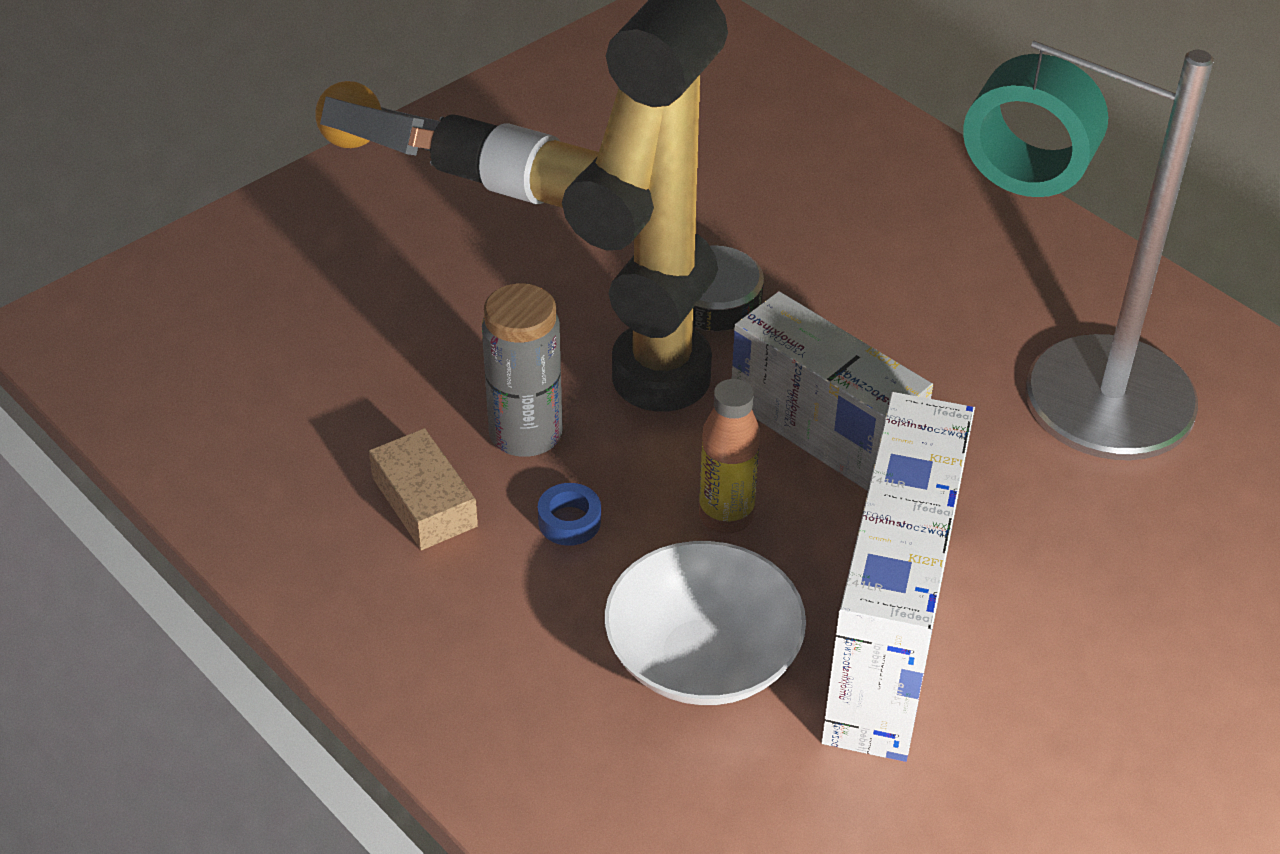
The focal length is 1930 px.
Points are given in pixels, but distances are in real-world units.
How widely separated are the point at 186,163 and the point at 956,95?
1296 mm

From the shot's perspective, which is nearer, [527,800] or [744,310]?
[527,800]

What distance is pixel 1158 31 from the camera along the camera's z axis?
343.5 cm

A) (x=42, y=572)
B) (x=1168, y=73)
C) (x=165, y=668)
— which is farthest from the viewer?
(x=1168, y=73)

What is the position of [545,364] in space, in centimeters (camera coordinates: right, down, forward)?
(-7.5, -5.0, 153.8)

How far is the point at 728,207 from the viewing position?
1.84m

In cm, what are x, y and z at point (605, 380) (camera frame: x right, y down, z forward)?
(-3.0, -4.0, 167.6)

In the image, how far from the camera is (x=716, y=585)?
1.50 meters

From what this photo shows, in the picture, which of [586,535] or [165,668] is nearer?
[165,668]

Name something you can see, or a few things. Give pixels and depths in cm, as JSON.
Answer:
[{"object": "box", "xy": [896, 577], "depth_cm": 132.2}]

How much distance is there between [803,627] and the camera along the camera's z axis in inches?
56.37

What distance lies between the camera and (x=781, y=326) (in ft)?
5.22

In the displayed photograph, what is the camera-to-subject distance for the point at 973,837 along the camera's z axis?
136.0 cm

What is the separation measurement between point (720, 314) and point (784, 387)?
0.14 metres

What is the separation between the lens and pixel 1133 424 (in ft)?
5.33

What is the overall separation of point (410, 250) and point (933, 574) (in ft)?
2.23

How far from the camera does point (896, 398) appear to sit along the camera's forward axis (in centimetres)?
144.3

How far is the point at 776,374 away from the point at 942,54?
1937 millimetres
